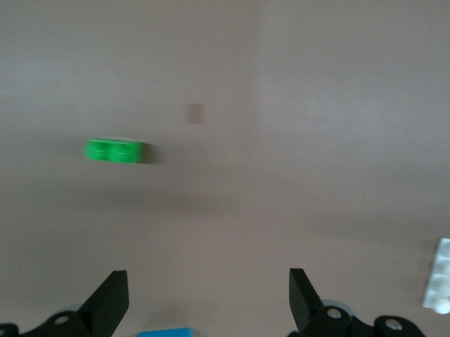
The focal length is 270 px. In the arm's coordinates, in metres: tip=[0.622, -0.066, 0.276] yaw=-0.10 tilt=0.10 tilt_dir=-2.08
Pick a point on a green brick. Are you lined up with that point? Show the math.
Green brick: at (114, 150)
Going straight down, the gripper lands at: (227, 178)
Gap right in the picture ≈ -0.158 m
Gap up in the picture ≈ 0.054 m
Picture right, in the arm's axes = (cos(yaw), sin(yaw)) = (cos(-0.10), sin(-0.10)) = (0.995, -0.100)
Picture up, in the arm's axes = (-sin(yaw), cos(yaw)) = (0.100, 0.995)
Move = gap right × picture right + gap up × picture up = -0.158 × (0.995, -0.100) + 0.054 × (0.100, 0.995) = (-0.152, 0.070) m
Goal = tip + move = (0.622, -0.066) + (-0.152, 0.070) = (0.470, 0.004) m
Distance to move = √((-0.152)² + 0.070²) = 0.167 m
Lined up (within 0.02 m)? 0.167 ≥ 0.02, so no
